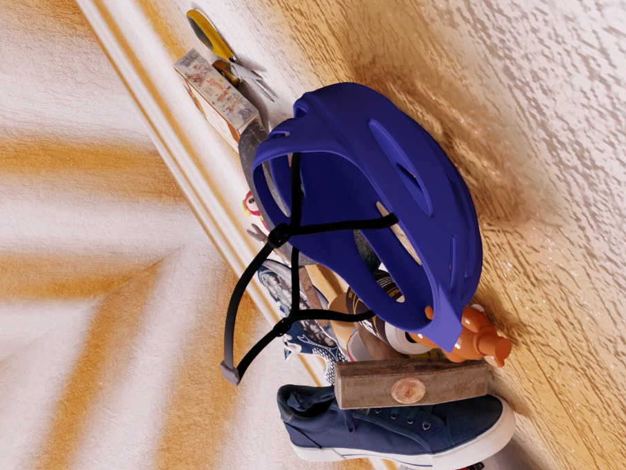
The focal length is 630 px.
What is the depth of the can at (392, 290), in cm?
72.2
